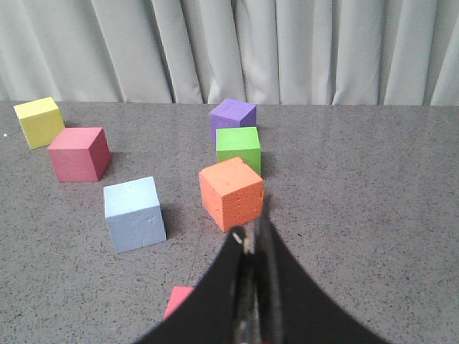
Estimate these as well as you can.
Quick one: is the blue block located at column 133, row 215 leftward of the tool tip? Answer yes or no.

yes

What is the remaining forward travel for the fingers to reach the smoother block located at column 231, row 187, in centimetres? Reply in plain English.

About 31.8 cm.

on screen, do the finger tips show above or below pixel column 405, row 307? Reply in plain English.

In the 2D image, the finger tips are above pixel column 405, row 307.

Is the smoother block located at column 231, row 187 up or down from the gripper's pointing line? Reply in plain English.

It's down in the gripper's frame.

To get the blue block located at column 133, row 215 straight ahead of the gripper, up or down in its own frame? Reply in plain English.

You'd move down.

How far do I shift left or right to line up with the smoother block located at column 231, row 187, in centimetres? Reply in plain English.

Estimate: 2.3 cm to the left.

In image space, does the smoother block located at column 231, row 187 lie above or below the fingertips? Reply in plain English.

The smoother block located at column 231, row 187 appears above the fingertips in the photo.

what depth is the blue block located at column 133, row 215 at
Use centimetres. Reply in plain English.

43.7 cm.

